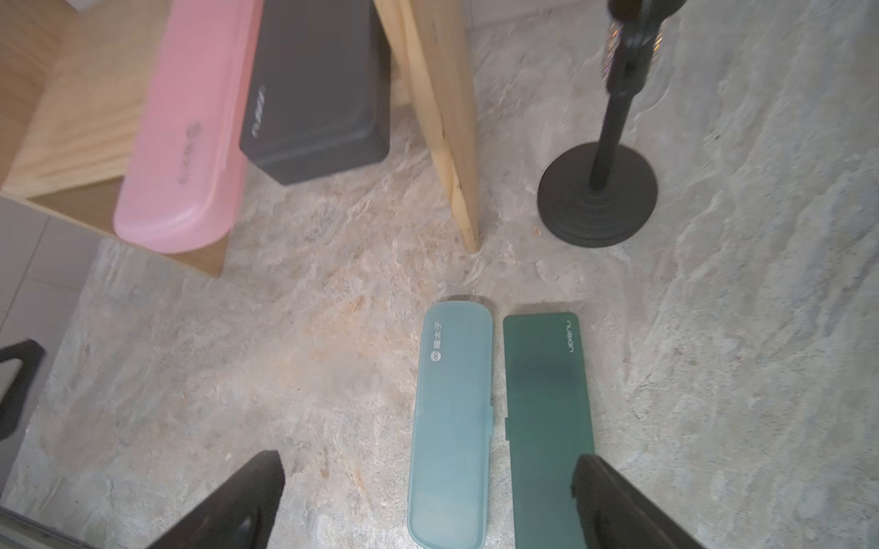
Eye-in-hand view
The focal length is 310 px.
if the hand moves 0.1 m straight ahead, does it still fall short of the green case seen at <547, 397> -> Yes
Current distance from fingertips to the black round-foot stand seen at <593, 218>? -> Roughly 0.301 m
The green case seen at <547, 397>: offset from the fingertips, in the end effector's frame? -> Right by 0.108 m; down by 0.118 m; forward by 0.148 m
